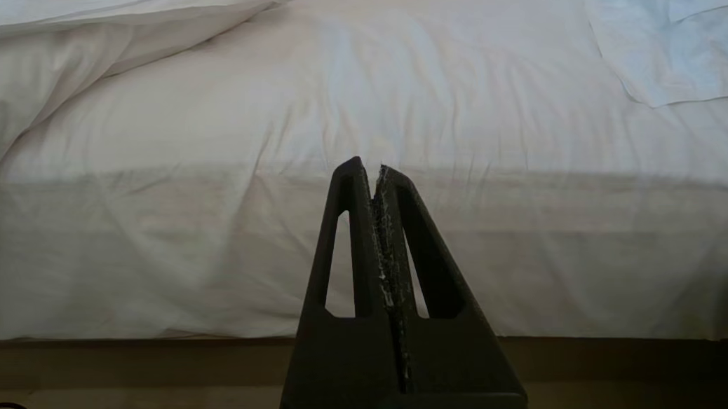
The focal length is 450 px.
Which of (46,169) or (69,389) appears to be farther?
(69,389)

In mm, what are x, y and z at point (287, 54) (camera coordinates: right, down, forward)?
(-82, -160, 474)

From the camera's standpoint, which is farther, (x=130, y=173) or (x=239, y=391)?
(x=239, y=391)

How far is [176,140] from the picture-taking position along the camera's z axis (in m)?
0.392

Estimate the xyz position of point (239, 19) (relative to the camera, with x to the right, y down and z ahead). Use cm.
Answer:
(-14.0, -20.8, 49.4)

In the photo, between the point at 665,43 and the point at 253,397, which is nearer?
the point at 665,43

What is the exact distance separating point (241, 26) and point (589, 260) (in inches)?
17.95

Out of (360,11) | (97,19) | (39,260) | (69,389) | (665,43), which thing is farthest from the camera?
(69,389)

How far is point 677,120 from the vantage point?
416 mm

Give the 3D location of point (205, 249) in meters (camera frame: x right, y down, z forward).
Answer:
(-0.147, 0.042, 0.412)

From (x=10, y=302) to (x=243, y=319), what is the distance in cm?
24.5

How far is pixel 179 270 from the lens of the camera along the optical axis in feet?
1.387

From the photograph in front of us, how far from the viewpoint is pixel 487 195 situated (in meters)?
0.395

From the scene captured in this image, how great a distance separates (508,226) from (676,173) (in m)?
0.148

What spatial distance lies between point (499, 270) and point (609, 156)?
139 mm

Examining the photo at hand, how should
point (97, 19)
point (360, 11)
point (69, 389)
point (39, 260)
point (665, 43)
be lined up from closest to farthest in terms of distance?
point (97, 19)
point (39, 260)
point (665, 43)
point (360, 11)
point (69, 389)

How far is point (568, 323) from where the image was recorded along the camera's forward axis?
488 mm

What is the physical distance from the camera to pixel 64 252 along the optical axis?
0.418 metres

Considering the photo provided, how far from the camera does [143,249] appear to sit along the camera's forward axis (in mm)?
414

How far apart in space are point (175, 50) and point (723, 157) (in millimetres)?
538

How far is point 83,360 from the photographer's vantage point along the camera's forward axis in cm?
75.1

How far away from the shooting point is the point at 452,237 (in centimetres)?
41.5

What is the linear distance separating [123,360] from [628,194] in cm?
78.2
